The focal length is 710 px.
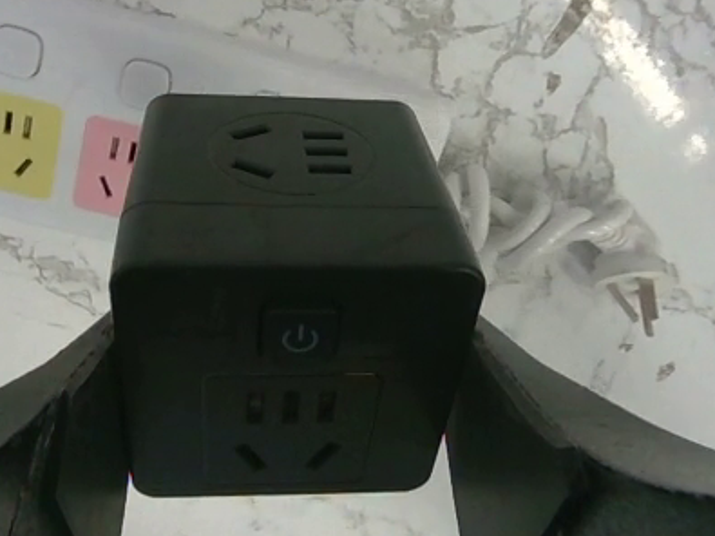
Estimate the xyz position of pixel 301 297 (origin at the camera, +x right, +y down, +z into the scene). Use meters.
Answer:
(-0.009, 0.004, 0.107)

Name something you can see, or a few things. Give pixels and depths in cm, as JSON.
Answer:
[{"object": "black cube plug", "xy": [295, 297], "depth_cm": 10.6}, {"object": "pink socket", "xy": [102, 165], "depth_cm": 23.3}]

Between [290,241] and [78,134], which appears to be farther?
[78,134]

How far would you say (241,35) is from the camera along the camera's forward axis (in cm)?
24.9

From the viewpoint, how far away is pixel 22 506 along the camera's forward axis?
7.8 centimetres

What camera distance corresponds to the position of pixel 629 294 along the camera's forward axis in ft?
1.012

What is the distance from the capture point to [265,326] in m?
0.108

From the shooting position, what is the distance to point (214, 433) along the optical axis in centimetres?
12.3

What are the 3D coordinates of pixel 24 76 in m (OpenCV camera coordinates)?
(-0.108, -0.062, 0.218)

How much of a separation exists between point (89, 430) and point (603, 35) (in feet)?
0.774

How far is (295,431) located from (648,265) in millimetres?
204

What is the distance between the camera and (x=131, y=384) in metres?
0.114

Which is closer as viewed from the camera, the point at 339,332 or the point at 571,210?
the point at 339,332

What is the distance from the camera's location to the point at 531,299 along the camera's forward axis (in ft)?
1.021

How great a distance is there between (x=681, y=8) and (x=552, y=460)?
23.6 centimetres

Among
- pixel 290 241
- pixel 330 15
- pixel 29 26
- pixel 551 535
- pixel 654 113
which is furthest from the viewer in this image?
pixel 654 113

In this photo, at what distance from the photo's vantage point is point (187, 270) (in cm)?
10.3

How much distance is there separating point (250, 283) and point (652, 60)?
0.225 meters
